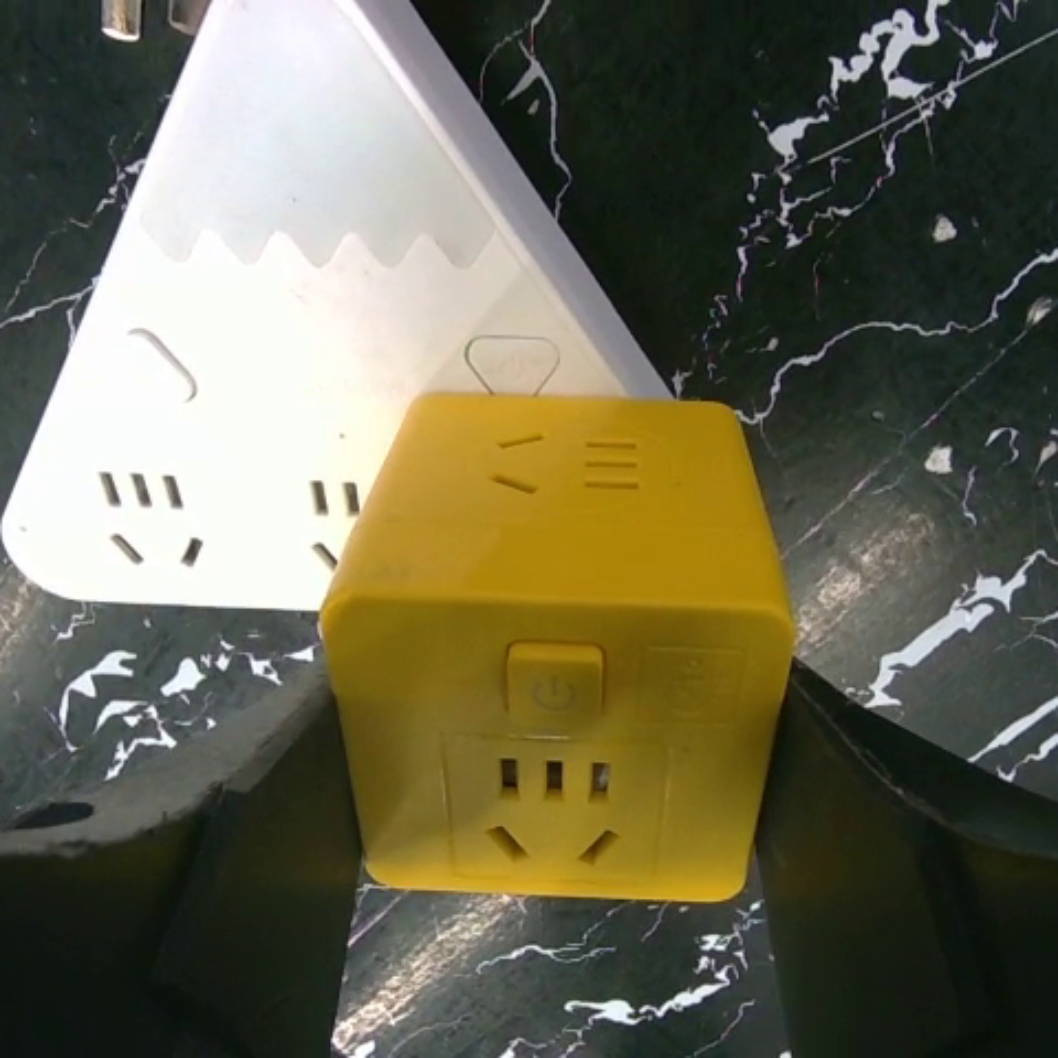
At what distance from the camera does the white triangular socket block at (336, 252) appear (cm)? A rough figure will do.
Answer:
About 14 cm.
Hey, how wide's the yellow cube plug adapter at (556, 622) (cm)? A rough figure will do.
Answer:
Somewhere near 6 cm.
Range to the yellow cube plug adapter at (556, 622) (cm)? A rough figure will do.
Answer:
Its depth is about 10 cm.
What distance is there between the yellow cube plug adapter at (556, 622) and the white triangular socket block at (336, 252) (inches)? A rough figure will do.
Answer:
The distance is about 3 in.
